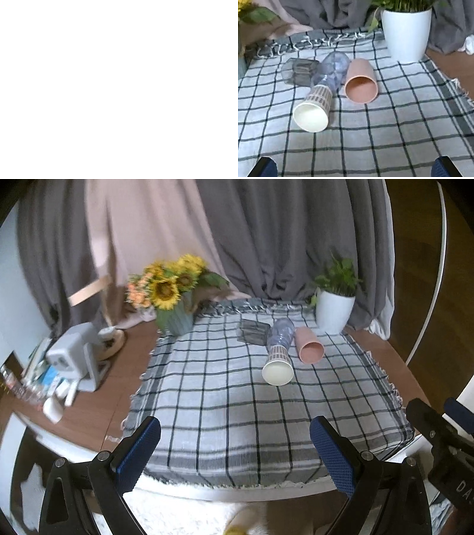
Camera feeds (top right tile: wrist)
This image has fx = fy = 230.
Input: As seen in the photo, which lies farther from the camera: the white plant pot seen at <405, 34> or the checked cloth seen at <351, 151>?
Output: The white plant pot.
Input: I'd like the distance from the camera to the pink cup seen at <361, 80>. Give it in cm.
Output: Approximately 53.4 centimetres.
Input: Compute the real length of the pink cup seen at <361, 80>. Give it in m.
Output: Approximately 0.112 metres.
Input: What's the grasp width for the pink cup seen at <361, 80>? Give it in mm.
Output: Approximately 72 millimetres.
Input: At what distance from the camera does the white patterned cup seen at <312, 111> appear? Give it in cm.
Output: Approximately 45.4 centimetres.
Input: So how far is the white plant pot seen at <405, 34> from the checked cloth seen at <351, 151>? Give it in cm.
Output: Approximately 33.5 centimetres.
